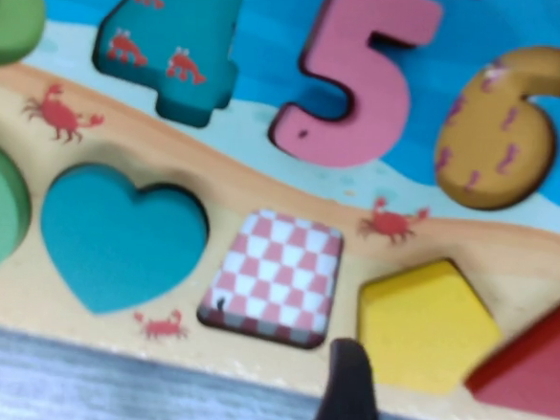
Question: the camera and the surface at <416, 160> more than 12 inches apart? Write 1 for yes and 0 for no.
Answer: 0

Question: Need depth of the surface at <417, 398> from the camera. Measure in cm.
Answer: 15.9 centimeters

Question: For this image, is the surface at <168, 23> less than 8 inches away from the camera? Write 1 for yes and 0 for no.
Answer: 1

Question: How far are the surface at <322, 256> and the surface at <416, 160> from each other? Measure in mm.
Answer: 32 millimeters

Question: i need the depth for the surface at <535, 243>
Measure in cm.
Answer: 14.4 centimeters

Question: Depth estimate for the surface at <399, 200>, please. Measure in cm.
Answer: 13.8 centimeters

